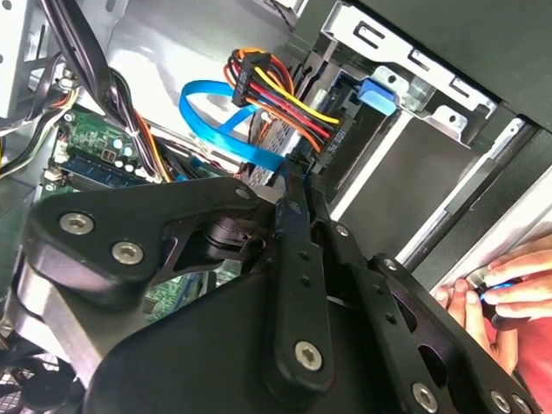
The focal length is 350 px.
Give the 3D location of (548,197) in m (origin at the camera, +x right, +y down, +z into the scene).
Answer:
(0.299, -0.010, 0.376)

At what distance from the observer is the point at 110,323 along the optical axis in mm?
68

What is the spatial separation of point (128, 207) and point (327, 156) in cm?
10.9

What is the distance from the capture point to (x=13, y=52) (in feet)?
0.424

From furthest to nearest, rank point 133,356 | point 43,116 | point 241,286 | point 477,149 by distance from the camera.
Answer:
1. point 43,116
2. point 477,149
3. point 241,286
4. point 133,356

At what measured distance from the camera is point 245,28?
0.277 metres

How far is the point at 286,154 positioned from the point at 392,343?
0.375ft

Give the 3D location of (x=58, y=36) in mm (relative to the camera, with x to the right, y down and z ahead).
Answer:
(-109, -86, 170)

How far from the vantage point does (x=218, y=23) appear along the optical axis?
27.4 cm

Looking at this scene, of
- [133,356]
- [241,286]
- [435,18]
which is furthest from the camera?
[435,18]

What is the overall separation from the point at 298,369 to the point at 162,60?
0.286 m

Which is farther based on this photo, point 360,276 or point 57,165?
point 57,165

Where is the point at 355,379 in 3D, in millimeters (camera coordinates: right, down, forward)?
(17, 37, 74)

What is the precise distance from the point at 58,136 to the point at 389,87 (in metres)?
0.273

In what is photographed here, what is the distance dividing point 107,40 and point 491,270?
446mm

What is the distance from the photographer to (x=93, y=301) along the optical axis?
6.9 cm

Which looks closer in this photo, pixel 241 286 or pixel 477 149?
pixel 241 286

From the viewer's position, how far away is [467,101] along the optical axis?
0.144m

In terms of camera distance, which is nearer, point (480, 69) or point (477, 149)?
point (480, 69)

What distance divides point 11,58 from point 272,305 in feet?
0.456

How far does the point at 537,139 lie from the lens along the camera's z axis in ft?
0.488

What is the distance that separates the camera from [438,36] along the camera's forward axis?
4.96 inches

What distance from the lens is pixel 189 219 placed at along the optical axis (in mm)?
94
